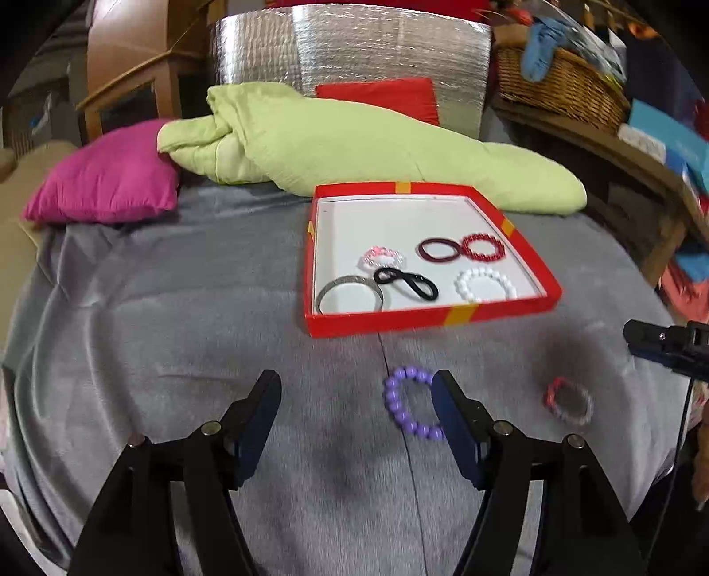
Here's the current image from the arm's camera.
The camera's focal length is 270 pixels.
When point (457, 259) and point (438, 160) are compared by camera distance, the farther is point (438, 160).
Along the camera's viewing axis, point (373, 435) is 17.0 cm out.
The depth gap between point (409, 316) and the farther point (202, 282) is 6.4 cm.
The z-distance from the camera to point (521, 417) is 16.9 cm.
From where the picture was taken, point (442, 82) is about 70.4 cm away.
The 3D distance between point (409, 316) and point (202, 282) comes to 23.8 cm.
